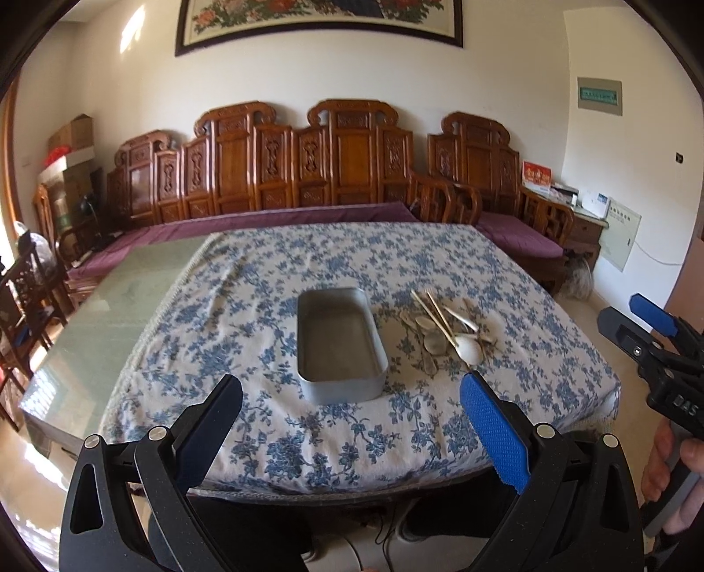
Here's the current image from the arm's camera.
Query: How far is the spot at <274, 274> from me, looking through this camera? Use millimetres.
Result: 641 millimetres
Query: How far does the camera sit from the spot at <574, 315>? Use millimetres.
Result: 1287 millimetres
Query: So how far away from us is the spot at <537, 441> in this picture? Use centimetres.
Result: 6.2 centimetres
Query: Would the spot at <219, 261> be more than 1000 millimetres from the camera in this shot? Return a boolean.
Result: false
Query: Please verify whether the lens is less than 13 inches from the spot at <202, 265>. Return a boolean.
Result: false
